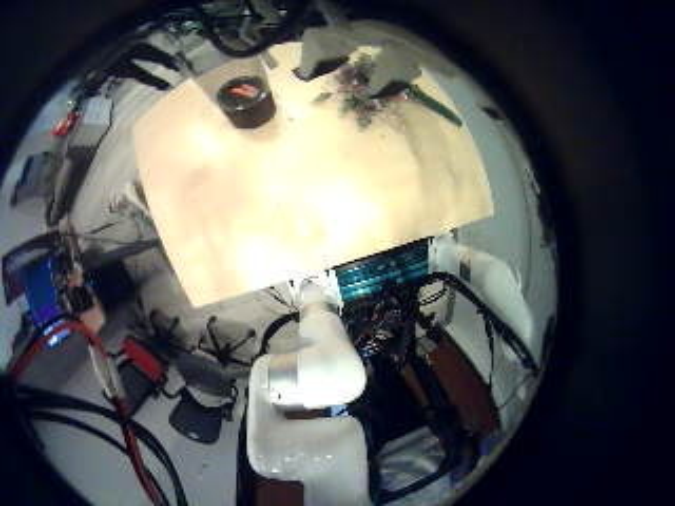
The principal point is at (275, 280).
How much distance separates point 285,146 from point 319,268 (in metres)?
0.311

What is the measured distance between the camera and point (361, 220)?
1.097 feet

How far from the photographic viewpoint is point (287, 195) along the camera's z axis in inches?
13.36

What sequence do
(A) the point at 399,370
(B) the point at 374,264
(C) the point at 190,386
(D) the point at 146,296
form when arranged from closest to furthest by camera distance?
(B) the point at 374,264 < (A) the point at 399,370 < (C) the point at 190,386 < (D) the point at 146,296

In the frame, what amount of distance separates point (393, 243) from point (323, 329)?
0.295m

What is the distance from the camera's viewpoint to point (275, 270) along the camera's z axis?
1.343 ft

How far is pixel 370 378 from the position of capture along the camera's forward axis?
625 mm

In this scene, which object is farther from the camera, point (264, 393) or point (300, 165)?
point (300, 165)

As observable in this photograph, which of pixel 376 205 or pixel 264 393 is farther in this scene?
pixel 376 205

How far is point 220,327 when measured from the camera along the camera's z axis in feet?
4.723

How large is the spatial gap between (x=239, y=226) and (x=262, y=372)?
327 mm

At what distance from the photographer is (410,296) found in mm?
432

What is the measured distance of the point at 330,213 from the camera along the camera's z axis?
13.44 inches

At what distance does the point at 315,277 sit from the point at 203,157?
45.0cm

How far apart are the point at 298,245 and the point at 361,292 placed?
253mm

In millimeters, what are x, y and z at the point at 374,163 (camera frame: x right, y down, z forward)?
(235, -279, 279)

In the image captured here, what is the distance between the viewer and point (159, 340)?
158.8 centimetres

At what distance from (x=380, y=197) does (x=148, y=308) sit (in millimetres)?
2207

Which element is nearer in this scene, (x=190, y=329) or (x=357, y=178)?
(x=357, y=178)

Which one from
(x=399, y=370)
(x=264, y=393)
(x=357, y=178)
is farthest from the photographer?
(x=399, y=370)

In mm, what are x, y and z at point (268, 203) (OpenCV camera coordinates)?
(-16, -183, 351)

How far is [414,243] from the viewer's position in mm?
369

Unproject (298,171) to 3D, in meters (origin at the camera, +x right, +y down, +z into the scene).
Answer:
(0.052, -0.250, 0.316)
